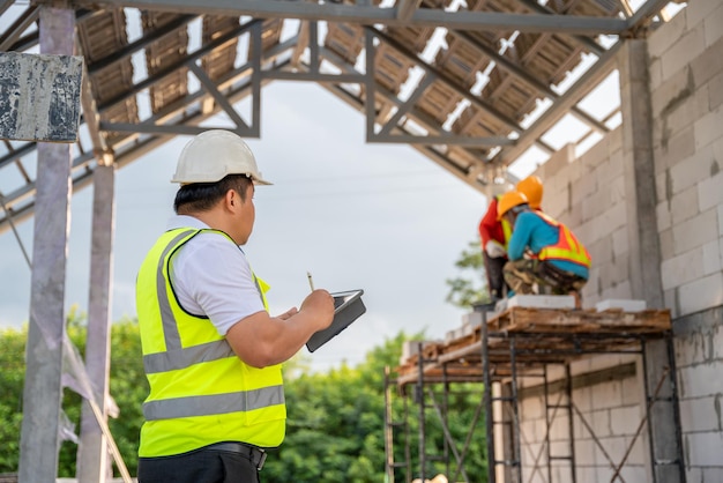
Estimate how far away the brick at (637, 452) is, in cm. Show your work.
Edge pixels: (645, 430), (645, 468)
Actual size ~ 36.0 cm
Size in pixels = 468 - 430 = 38 px
Focal length ~ 960 px
Distance = focal length * actual size / size in pixels = 960 * 36.0 / 38 = 909.5 cm
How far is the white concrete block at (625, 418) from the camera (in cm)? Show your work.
Edge pixels: (610, 416), (641, 416)
Actual size ~ 30.7 cm
Size in pixels = 641 - 610 = 31 px
Distance = focal length * actual size / size in pixels = 960 * 30.7 / 31 = 950.7 cm
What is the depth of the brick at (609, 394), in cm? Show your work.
Edge pixels: (593, 398), (622, 398)
Actual size ~ 30.1 cm
Size in pixels = 622 - 593 = 29 px
Distance = focal length * actual size / size in pixels = 960 * 30.1 / 29 = 996.4 cm
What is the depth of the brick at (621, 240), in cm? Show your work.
Edge pixels: (620, 226), (619, 257)
Actual size ~ 30.6 cm
Size in pixels = sqrt((620 - 619)**2 + (257 - 226)**2) = 31 px
Distance = focal length * actual size / size in pixels = 960 * 30.6 / 31 = 947.6 cm
